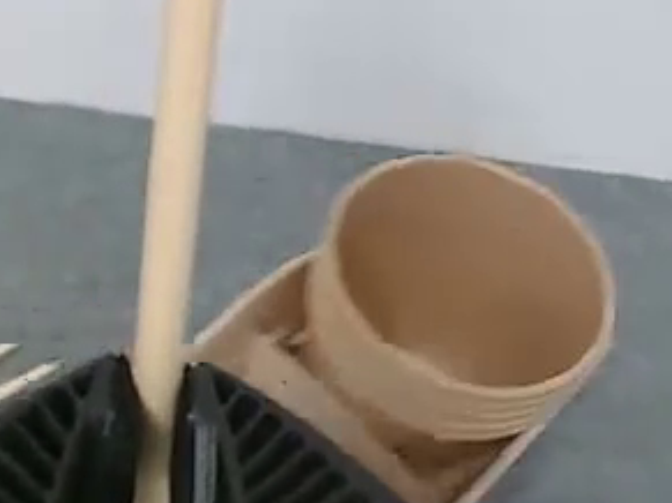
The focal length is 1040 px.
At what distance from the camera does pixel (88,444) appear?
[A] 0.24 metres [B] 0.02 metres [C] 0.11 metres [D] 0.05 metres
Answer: [C]
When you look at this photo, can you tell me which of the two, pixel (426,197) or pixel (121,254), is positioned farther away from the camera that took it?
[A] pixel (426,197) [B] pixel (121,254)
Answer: [B]
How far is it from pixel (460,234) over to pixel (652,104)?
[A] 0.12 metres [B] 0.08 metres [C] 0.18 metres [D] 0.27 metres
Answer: [D]
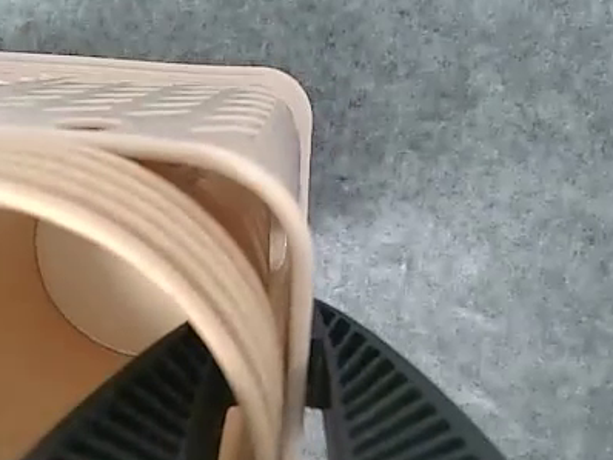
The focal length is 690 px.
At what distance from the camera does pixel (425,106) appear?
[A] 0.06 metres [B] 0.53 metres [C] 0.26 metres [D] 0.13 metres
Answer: [C]
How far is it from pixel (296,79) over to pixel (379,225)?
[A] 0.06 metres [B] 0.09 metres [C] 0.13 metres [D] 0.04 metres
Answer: [A]
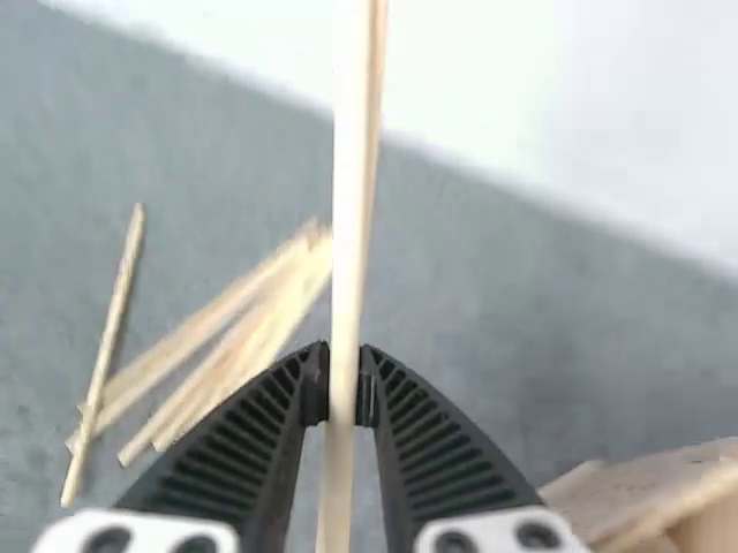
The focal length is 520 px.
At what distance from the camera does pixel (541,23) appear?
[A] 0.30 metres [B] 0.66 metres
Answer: [A]
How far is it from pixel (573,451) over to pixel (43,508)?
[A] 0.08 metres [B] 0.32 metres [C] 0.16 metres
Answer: [B]
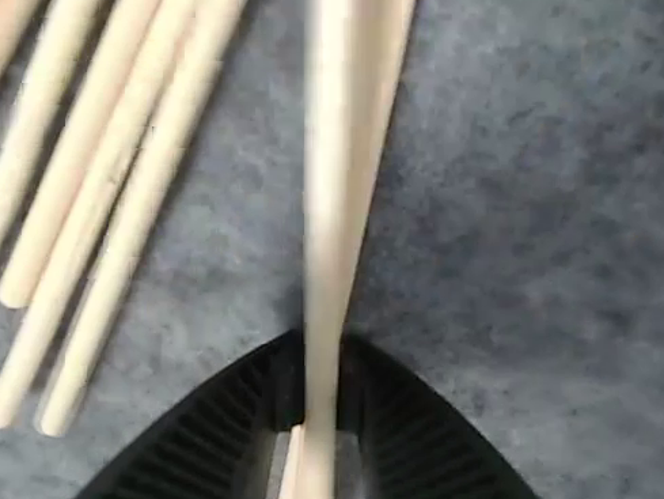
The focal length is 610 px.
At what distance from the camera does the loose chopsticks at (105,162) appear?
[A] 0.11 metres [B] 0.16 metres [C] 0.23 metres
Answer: [A]
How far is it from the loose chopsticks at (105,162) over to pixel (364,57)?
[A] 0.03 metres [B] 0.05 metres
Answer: [B]
